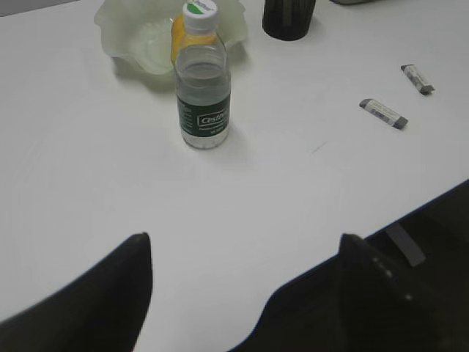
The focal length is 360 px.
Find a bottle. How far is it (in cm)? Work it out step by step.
Pixel: (202, 83)
Endpoints: (175, 77), (230, 71)
Size in pixels = √((230 − 175)² + (77 − 71)²) = 55 px
True size ≈ 5.6 cm
Distance = focal length × true size ÷ size in pixels = 360 × 5.6 ÷ 55 = 36.7 cm
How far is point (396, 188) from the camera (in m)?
0.421
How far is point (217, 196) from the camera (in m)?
0.401
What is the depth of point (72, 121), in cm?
45.4
